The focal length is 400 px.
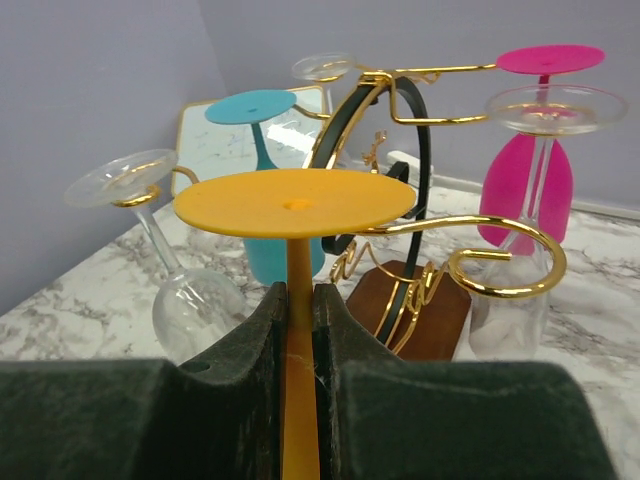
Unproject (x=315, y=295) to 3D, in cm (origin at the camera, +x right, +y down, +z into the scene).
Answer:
(-0.2, 1.8, 13.0)

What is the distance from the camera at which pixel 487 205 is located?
0.398 m

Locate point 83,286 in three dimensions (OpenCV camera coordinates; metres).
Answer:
(-0.376, 0.070, 0.616)

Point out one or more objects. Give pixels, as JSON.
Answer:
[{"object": "yellow wine glass", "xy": [295, 203]}]

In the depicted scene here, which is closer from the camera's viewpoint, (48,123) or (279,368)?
(279,368)

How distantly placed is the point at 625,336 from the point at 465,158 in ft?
1.190

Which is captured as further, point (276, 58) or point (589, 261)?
point (276, 58)

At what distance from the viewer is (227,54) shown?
2.702 ft

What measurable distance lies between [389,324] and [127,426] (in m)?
0.410

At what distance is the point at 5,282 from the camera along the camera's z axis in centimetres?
61.5

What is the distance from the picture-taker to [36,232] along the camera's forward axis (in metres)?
0.634

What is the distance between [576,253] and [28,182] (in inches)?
31.57

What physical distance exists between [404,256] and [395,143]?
0.268 meters

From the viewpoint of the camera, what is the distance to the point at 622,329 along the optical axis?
40.7cm

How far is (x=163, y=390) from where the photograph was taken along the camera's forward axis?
0.036 metres

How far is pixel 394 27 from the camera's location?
59.9 cm

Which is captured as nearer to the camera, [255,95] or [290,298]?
[290,298]

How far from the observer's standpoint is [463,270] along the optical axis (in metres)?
0.508
